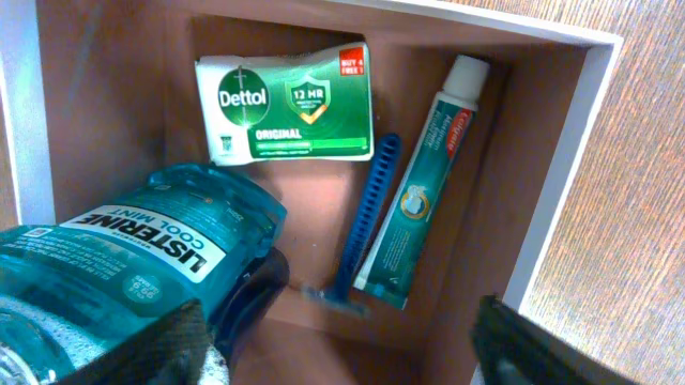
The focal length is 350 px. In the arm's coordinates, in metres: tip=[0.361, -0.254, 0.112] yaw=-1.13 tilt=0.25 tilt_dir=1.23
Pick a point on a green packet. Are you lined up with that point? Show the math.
Green packet: pixel (286, 105)
Spot straight below the gripper: (376, 198)
Gap right in the image: about -0.043 m
Gap up in the image: about 0.052 m
Image right, in the arm's axes = (cos(yaw), sin(yaw)) = (cos(-1.13), sin(-1.13)) = (0.427, -0.904)
Image up, in the arm's axes = (-sin(yaw), cos(yaw)) = (0.904, 0.427)
Move = gap right * image right + gap up * image up = -0.043 * (0.427, -0.904) + 0.052 * (0.904, 0.427) = (0.029, 0.061) m
New position = tip + move = (0.361, -0.254) + (0.029, 0.061) = (0.390, -0.193) m
Length of the move = sqrt(0.029^2 + 0.061^2) = 0.068 m
Lined up (within 0.02 m)? 0.068 >= 0.02, so no
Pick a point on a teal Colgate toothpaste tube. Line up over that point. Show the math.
Teal Colgate toothpaste tube: pixel (386, 273)
Spot straight below the gripper: (376, 198)
Gap right in the image: about 0.008 m
Gap up in the image: about -0.046 m
Image right, in the arm's axes = (cos(yaw), sin(yaw)) = (cos(-1.13), sin(-1.13)) = (0.427, -0.904)
Image up, in the arm's axes = (-sin(yaw), cos(yaw)) = (0.904, 0.427)
Move = gap right * image right + gap up * image up = 0.008 * (0.427, -0.904) + (-0.046) * (0.904, 0.427) = (-0.038, -0.027) m
New position = tip + move = (0.361, -0.254) + (-0.038, -0.027) = (0.323, -0.281) m
Length of the move = sqrt((-0.038)^2 + (-0.027)^2) = 0.047 m
Lined up already (within 0.02 m)? 0.047 >= 0.02, so no
